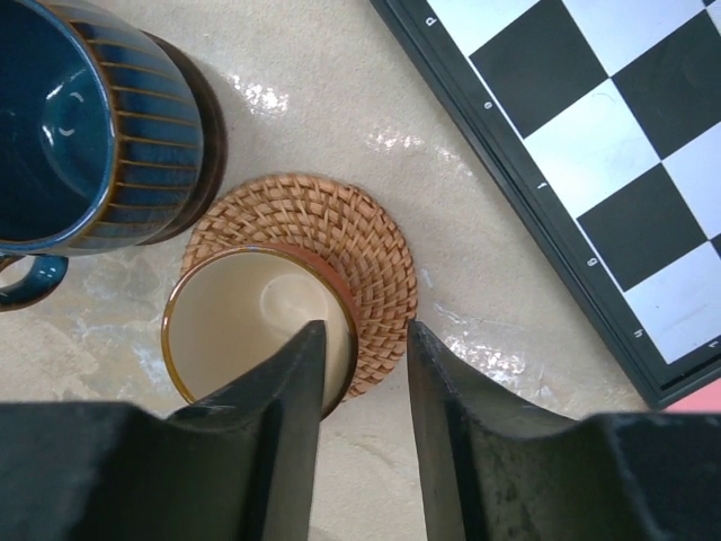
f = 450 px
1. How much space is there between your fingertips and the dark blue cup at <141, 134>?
92 millimeters
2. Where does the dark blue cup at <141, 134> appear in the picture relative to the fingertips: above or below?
above
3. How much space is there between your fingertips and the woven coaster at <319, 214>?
61 millimeters
